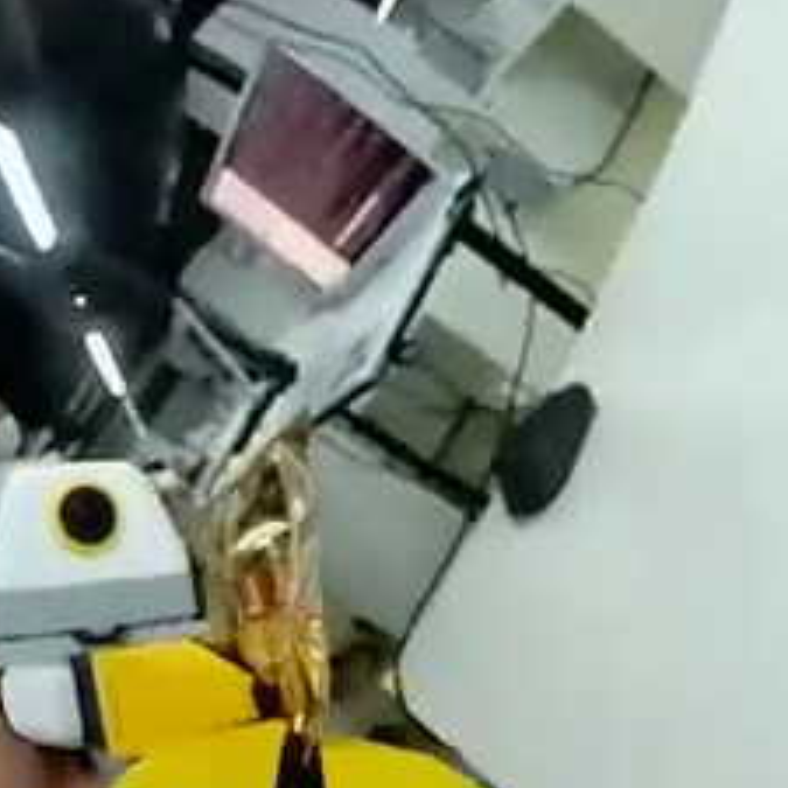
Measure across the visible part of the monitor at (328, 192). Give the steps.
Physical span ≈ 21.5 cm
Edges: (236, 116), (381, 236)
Span in pixels = sqrt((381 - 236)^2 + (236 - 116)^2) = 188 px
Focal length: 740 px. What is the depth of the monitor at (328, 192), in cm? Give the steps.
Depth = focal length * physical span / span in pixels = 740 * 21.5 / 188 = 84.6 cm
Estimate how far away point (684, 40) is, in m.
2.23
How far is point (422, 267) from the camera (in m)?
0.66
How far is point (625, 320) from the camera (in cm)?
49.2
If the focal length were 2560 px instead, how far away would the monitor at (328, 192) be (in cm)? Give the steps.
Depth = focal length * physical span / span in pixels = 2560 * 21.5 / 188 = 292.8 cm
